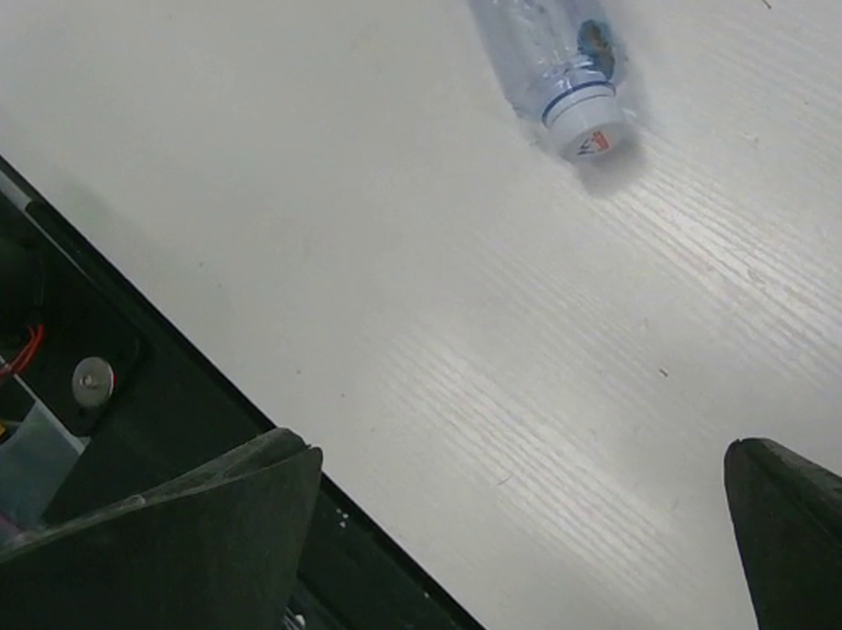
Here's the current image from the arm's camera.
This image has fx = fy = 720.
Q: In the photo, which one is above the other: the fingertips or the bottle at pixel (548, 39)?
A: The bottle at pixel (548, 39) appears above the fingertips in the photo.
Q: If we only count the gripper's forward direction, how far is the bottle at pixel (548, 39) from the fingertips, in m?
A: Still 0.255 m.
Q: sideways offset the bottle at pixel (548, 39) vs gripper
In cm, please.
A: Close to 1.0 cm to the right.
